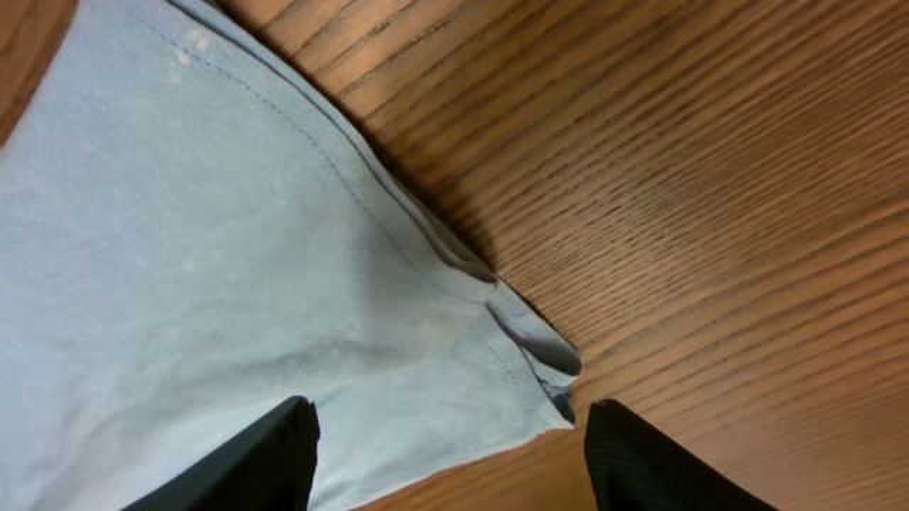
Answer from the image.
Looking down the gripper's axis, how far ahead of the tips is the cloth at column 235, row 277, in centimetres?
Answer: 8.4 cm
